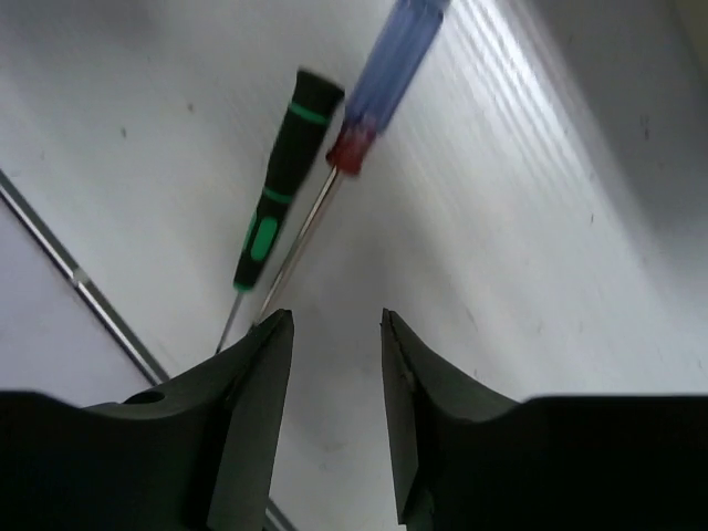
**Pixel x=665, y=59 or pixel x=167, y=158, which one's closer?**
pixel x=665, y=59

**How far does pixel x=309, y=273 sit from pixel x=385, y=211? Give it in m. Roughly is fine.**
0.05

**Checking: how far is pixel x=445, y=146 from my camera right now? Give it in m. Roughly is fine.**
0.17

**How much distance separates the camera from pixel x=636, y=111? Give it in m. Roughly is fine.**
0.16

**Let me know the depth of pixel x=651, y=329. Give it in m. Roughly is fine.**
0.18

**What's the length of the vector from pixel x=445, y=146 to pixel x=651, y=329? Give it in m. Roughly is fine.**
0.12

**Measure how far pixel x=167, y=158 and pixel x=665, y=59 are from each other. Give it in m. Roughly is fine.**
0.20

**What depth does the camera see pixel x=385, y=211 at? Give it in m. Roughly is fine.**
0.18

